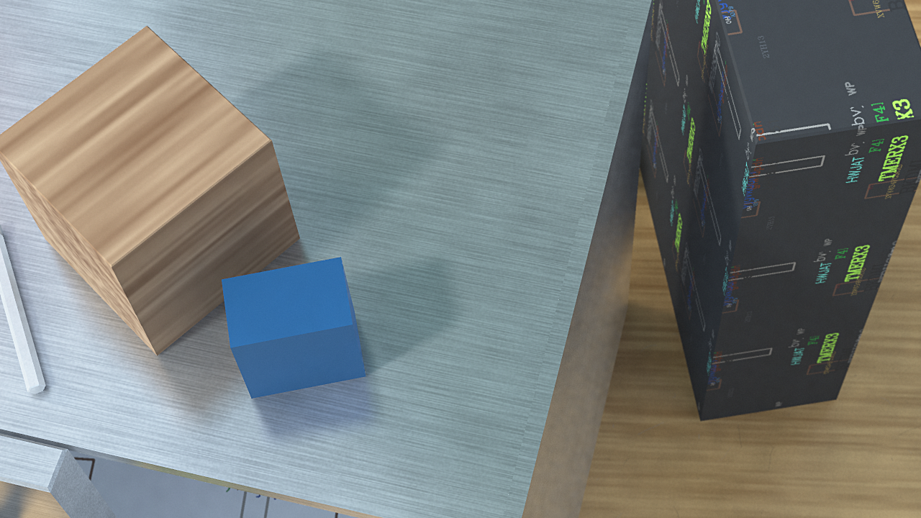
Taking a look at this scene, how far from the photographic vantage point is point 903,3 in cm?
54.1

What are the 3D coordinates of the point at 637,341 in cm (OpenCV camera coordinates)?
(8.2, 3.8, 74.3)

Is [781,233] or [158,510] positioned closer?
[781,233]

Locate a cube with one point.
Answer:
[150, 186]

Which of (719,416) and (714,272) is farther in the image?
(719,416)

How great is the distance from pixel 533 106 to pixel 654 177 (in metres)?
0.233

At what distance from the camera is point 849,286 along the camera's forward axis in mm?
622

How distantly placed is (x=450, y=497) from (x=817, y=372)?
281 millimetres

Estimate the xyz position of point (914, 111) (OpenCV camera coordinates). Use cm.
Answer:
(14.7, -4.8, 52.1)

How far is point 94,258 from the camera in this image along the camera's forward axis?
0.449 m

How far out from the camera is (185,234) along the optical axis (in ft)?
1.482

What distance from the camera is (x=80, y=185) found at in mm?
448

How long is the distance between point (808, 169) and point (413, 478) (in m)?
0.177

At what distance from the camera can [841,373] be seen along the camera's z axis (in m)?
0.697

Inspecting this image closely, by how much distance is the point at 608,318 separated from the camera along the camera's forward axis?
0.638 metres

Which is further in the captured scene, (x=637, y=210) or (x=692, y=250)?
(x=637, y=210)

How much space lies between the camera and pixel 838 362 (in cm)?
68.6

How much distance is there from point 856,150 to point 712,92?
6.5 cm
